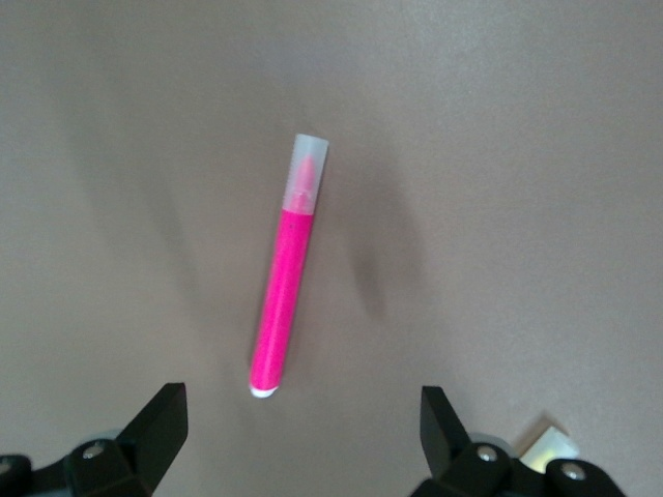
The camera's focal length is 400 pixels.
Let me know the depth of the magenta pen seen at (286, 271). Give it in metres. Use a full sentence. Answer: The distance between the camera and the magenta pen seen at (286, 271) comes out to 0.194 meters.
How far into the scene is point (267, 476), counting from the camera (metres)? Use a full sentence. Answer: Seen from the camera, point (267, 476) lies at a depth of 0.226 meters.
Which is closer to where the photo was taken from, point (28, 391) or point (296, 200)? Use a full sentence. Answer: The nearer to the camera, of point (28, 391) and point (296, 200), is point (296, 200).
Measure point (203, 311) to the magenta pen seen at (286, 271), straight line. Give it in metres. Use a full sentence. Answer: Taking depth into account, point (203, 311) and the magenta pen seen at (286, 271) are 0.056 meters apart.
